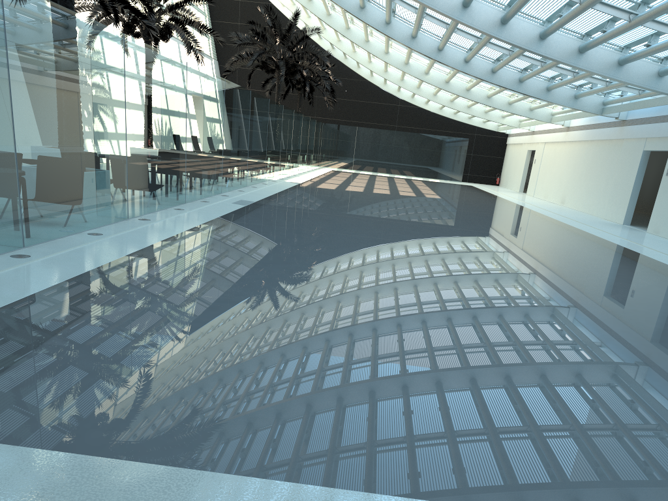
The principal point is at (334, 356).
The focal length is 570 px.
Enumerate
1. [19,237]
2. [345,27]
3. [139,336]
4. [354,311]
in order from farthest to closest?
[345,27] → [19,237] → [354,311] → [139,336]

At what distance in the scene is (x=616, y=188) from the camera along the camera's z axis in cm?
1908

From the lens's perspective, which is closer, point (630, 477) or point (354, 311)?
point (630, 477)

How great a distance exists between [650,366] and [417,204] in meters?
14.0

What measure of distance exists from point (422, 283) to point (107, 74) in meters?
5.26

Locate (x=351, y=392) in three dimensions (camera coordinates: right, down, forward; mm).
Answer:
(118, 237, 3745)

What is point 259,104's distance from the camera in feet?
57.6

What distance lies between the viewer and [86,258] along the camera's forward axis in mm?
6488

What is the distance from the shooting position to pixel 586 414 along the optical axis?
12.5 feet

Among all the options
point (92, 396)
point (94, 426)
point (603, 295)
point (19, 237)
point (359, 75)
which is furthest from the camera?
point (359, 75)

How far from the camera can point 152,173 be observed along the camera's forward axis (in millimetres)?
9910

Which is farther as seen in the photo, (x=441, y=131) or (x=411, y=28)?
(x=441, y=131)

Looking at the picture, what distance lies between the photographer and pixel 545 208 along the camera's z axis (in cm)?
2180

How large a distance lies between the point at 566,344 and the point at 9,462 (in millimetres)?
4548

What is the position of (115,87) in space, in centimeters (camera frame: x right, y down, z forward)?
(-314, -385, 816)

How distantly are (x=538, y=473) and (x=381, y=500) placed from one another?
3.08 feet

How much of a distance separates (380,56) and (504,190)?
1202 cm

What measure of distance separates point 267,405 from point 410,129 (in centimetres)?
3706

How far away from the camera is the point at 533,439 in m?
3.37

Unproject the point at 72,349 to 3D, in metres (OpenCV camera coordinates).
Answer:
(-1.81, -0.04, 3.93)

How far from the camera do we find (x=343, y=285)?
658 centimetres

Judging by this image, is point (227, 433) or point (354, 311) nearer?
point (227, 433)

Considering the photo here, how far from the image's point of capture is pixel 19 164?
622 centimetres
